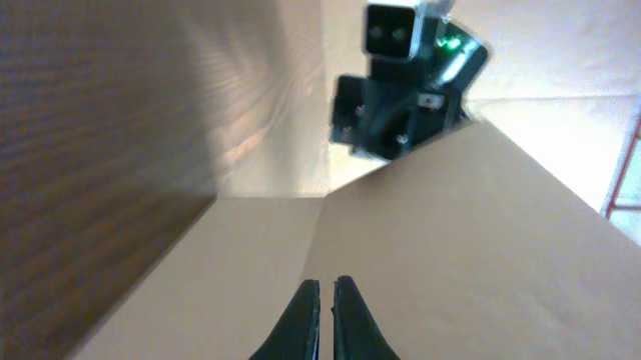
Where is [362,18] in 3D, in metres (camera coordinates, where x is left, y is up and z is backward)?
(-0.100, 0.415, -0.830)

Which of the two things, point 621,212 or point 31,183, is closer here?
point 31,183

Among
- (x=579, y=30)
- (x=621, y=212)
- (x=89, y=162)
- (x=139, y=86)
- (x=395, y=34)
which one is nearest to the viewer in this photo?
(x=89, y=162)

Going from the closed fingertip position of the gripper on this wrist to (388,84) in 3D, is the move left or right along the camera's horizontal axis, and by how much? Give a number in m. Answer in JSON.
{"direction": "right", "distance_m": 0.054}

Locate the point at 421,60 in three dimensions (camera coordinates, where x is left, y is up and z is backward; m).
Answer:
(-0.082, 0.100, -0.271)

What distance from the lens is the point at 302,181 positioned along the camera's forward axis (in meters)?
0.641

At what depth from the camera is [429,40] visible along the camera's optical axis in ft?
0.885

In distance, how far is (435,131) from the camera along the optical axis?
0.282 meters

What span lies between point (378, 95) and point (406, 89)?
0.101ft

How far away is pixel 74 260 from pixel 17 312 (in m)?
0.029

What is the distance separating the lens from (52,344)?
5.62 inches

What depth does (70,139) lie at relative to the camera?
5.96 inches

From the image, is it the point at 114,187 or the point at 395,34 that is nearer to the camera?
the point at 114,187

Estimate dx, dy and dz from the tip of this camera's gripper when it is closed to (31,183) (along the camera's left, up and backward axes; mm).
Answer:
(121, 32, -39)

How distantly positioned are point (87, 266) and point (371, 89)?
215mm

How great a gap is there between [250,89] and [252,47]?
5.2 cm

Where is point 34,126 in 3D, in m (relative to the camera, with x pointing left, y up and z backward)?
(0.121, 0.023, -0.135)

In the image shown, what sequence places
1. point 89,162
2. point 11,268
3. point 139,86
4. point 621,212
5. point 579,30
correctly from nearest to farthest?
point 11,268
point 89,162
point 139,86
point 579,30
point 621,212

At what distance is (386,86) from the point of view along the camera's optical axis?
26.1 centimetres

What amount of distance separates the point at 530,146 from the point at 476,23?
361mm

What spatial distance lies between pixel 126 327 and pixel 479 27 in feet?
2.962

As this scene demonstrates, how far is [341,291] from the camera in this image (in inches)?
3.31

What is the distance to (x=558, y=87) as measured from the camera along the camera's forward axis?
809mm

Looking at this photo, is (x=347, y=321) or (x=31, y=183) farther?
(x=31, y=183)

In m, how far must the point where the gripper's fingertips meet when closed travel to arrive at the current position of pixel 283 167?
0.424

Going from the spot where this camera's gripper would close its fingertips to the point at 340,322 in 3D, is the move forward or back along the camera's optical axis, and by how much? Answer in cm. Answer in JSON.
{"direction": "back", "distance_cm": 2.8}

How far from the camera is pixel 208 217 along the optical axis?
0.262m
